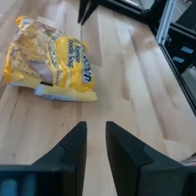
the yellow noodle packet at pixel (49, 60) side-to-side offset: 4.8cm to the left.
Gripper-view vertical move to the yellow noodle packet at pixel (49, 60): Up.
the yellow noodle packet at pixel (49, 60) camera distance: 20.3cm.
